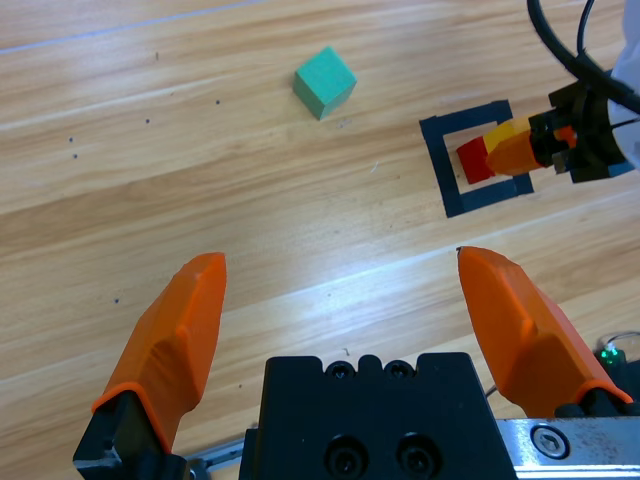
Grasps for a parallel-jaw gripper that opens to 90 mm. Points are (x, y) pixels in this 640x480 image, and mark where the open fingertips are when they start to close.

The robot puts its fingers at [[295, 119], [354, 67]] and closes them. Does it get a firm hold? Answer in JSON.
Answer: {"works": true}

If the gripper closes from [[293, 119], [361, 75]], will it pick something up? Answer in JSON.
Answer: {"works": true}

